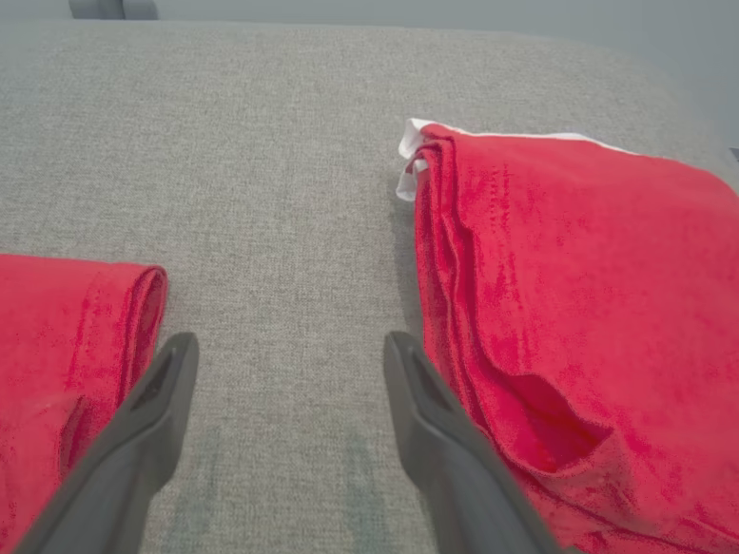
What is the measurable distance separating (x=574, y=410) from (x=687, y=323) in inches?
3.02

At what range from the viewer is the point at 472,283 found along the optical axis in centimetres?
14.1

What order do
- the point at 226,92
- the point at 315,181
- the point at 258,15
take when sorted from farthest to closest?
the point at 258,15 > the point at 226,92 > the point at 315,181

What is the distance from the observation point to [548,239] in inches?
6.25

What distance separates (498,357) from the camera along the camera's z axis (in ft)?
0.42

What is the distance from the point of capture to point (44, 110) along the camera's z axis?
21.5 cm

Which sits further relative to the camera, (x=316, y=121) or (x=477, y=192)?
(x=316, y=121)

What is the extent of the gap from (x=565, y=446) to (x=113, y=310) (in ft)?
0.42

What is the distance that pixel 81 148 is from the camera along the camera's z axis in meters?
0.20

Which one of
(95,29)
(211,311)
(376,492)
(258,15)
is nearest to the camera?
(376,492)

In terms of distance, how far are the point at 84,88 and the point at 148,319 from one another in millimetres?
160

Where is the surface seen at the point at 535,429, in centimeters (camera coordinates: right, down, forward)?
(4.1, 3.8, 12.4)

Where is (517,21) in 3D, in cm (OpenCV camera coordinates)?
(17.2, -30.4, 60.8)

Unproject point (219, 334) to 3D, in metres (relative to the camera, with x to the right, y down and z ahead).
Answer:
(-0.053, 0.021, 0.161)

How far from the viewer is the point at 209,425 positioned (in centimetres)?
14.3

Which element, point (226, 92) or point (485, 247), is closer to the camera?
point (485, 247)

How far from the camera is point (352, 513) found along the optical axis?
0.455 feet

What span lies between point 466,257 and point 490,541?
0.10 meters

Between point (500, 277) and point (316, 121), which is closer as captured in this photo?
point (500, 277)

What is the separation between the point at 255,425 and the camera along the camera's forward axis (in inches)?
5.76

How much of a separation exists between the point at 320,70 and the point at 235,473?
22.3 cm

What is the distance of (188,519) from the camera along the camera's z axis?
0.13 meters

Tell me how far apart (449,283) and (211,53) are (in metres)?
0.22
